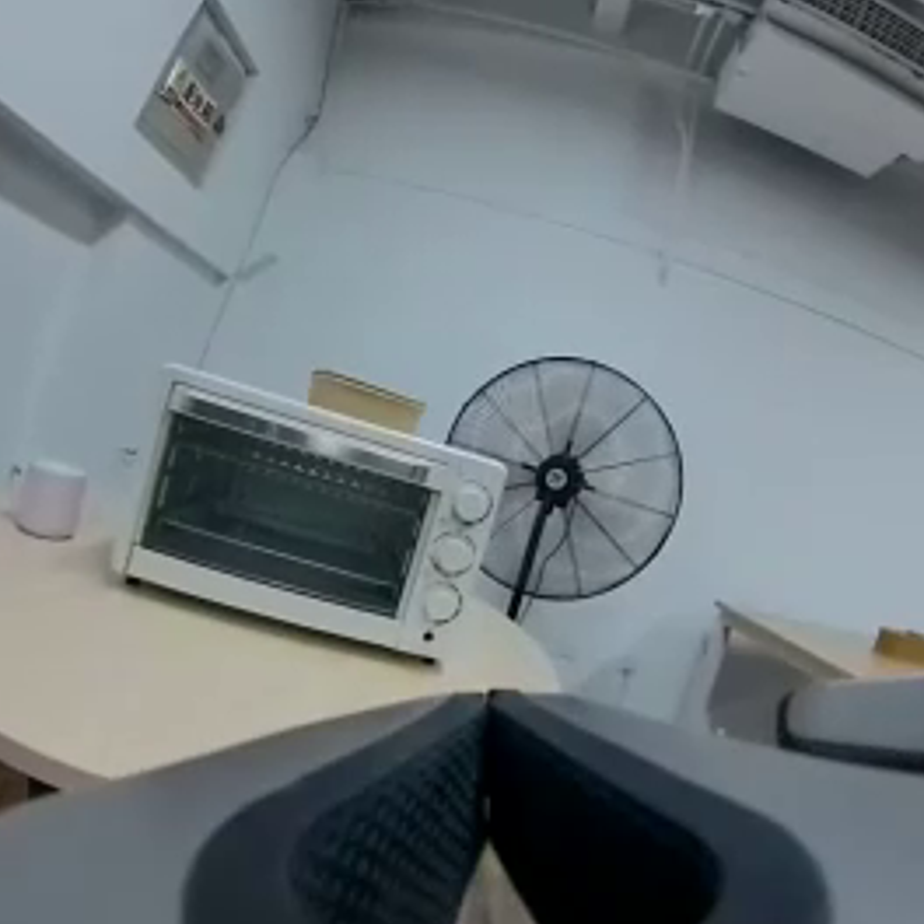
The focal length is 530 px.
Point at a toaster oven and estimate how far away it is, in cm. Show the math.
Position in the image: (299, 512)
Edge pixels: (143, 471), (476, 568)
Apparent size = sqrt((476 - 143)^2 + (568 - 471)^2) = 347 px
Real size ≈ 40.6 cm
Distance from the camera = focal length * real size / apparent size = 530 * 40.6 / 347 = 62.0 cm
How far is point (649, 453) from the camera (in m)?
1.670
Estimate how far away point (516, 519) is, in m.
1.694
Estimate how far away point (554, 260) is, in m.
2.188
